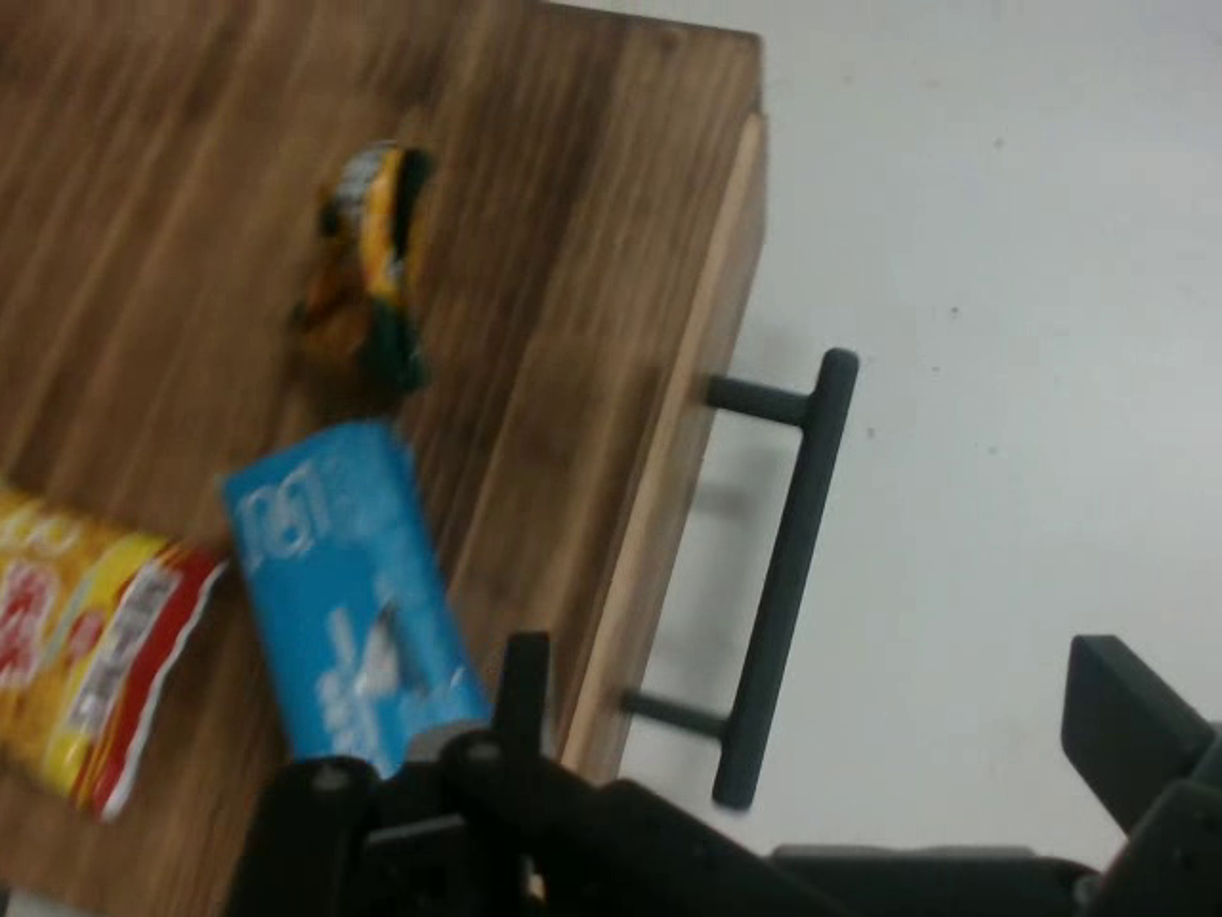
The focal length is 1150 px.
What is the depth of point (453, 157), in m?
0.425
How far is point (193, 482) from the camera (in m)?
0.404
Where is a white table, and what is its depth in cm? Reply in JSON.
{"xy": [1032, 213], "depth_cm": 54.0}
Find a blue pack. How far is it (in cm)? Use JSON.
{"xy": [354, 595], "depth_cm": 33.9}
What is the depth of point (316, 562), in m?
0.342
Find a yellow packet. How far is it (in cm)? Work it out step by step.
Location: (86, 660)
Edge pixels: (31, 775), (112, 526)
Apparent size = sqrt((112 - 31)**2 + (775 - 526)**2) = 262 px
Actual size ~ 7.9 cm
Depth = focal length * actual size / apparent size = 1150 * 7.9 / 262 = 34.7 cm
